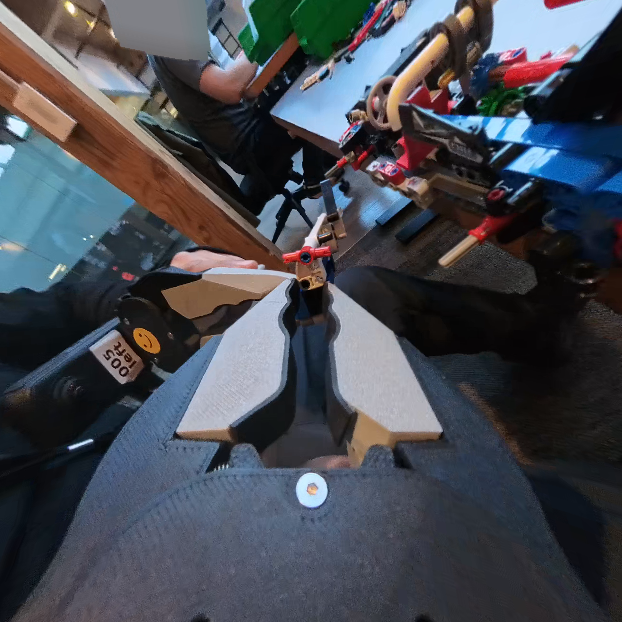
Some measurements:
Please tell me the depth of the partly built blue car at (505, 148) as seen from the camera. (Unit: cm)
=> Around 7.6 cm.
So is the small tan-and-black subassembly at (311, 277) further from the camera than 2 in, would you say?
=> yes
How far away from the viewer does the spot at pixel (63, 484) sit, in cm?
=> Approximately 20.0 cm.
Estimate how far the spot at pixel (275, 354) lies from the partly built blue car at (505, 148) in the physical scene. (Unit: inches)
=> That's roughly 3.7 in.
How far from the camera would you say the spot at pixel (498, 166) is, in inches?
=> 3.0 in or so.
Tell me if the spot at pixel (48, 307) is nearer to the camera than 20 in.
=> yes
